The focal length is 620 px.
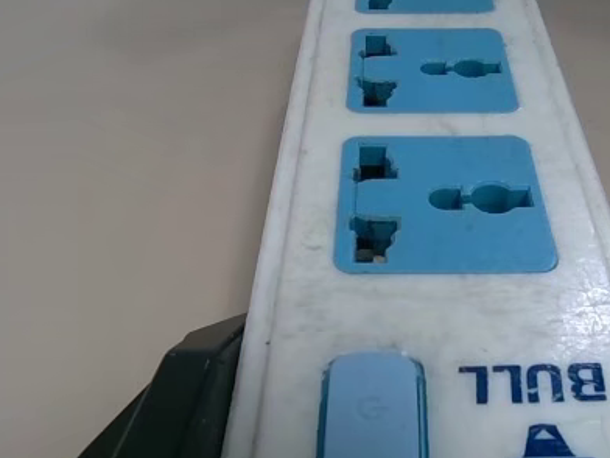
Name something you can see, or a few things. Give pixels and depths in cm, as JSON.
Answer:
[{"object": "pale blue switch", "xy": [372, 432], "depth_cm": 6.7}, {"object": "blue printed logo", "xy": [551, 457], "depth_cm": 6.5}]

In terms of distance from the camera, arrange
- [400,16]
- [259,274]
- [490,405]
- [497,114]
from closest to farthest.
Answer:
1. [490,405]
2. [259,274]
3. [497,114]
4. [400,16]

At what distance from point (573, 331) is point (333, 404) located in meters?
0.033

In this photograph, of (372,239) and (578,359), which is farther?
(372,239)

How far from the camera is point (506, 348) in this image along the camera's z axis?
0.247 feet

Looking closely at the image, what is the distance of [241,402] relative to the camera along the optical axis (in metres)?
0.075

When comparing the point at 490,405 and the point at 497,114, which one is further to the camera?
the point at 497,114

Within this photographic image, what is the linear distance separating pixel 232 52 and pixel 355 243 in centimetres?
12.9

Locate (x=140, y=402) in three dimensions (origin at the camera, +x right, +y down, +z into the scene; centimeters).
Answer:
(-1.9, 2.0, 7.3)

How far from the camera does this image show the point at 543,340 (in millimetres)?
75

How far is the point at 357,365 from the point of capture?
0.238 ft

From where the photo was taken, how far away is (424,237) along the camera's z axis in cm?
9.1

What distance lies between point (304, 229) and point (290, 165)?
0.057 ft

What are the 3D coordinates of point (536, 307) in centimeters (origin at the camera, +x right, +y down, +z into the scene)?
(3.1, 1.1, 7.9)

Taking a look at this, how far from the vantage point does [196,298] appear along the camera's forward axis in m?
0.136

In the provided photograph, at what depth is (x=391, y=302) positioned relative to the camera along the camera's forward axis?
0.083 metres

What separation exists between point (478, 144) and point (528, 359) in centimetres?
4.4

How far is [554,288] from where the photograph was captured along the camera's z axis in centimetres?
8.1
